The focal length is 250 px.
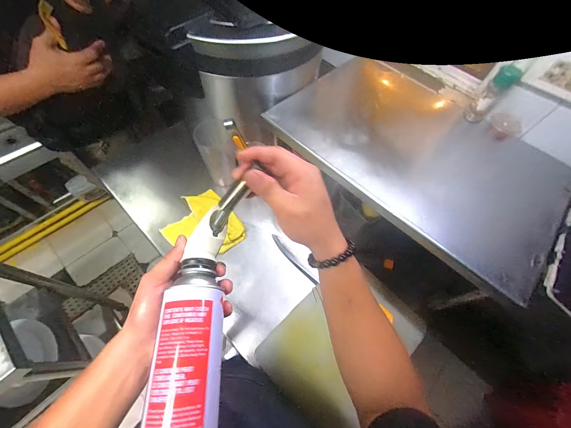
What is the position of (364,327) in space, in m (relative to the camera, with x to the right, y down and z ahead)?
(0.094, 0.134, 0.289)

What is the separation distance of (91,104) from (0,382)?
69.2 centimetres

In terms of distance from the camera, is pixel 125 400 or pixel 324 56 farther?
pixel 324 56

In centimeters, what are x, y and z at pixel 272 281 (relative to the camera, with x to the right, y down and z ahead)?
(-3.2, 16.3, 59.0)

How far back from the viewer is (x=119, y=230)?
5.206 ft

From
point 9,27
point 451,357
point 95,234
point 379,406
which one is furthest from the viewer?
point 95,234

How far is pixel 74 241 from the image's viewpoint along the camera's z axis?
5.033ft

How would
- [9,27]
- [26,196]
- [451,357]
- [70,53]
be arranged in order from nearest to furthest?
[451,357]
[70,53]
[9,27]
[26,196]

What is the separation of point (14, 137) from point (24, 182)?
30.4 centimetres

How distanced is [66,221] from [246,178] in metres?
1.899

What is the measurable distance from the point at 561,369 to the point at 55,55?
1.087m

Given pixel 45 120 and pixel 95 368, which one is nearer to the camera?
pixel 95 368

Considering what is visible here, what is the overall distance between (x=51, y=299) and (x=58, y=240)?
2.938ft

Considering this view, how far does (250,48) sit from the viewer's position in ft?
1.555

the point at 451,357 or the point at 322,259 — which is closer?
the point at 322,259

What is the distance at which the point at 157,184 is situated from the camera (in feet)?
2.346

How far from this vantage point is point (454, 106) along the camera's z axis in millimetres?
590

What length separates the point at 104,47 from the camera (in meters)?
0.586

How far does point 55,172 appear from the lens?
1.349 metres

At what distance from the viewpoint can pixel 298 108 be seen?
0.554 meters

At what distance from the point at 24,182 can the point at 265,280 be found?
1.521 m

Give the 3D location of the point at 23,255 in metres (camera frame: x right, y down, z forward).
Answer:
(-1.559, 0.250, 1.460)

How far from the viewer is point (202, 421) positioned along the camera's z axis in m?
0.208
